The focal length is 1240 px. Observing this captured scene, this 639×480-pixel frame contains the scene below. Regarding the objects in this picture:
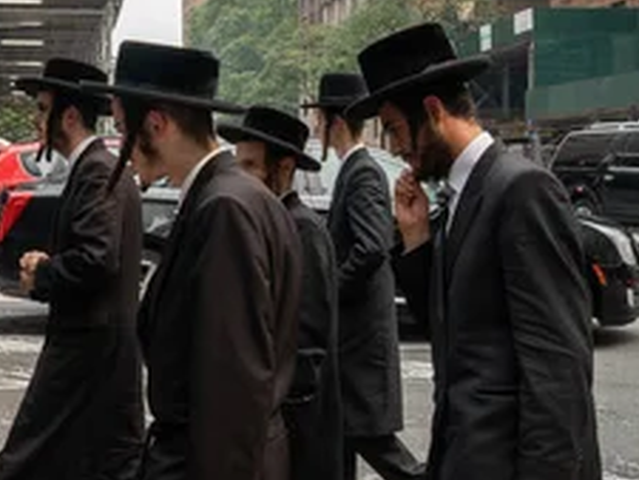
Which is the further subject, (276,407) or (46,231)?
(46,231)

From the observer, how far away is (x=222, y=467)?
284 centimetres

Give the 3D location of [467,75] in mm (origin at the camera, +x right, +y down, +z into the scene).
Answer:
(400, -456, 3482)

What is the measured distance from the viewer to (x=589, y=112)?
5154 centimetres

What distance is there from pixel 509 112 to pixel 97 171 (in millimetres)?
68479

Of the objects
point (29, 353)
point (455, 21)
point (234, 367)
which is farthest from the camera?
point (455, 21)

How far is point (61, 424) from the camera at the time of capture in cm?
457

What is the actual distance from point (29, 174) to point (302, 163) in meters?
9.31

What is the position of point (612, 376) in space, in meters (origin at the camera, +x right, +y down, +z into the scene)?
(2.33, 1.09, 10.58)

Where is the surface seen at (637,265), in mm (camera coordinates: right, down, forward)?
(2971, 224, 12333)

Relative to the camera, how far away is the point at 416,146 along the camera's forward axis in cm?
346

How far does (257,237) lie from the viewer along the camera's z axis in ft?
9.54

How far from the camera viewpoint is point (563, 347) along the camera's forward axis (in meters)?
3.19

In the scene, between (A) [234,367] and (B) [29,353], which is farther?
(B) [29,353]

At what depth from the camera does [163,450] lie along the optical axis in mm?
3019

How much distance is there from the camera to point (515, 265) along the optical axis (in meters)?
3.22

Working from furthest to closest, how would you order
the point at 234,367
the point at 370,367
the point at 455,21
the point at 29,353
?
the point at 455,21 → the point at 29,353 → the point at 370,367 → the point at 234,367

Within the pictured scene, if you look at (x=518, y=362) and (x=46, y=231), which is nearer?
(x=518, y=362)

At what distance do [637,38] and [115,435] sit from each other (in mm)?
58330

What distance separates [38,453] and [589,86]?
4800cm

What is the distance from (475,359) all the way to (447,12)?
76.1 m

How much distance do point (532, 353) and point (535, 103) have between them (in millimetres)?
54381

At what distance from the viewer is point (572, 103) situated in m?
52.6
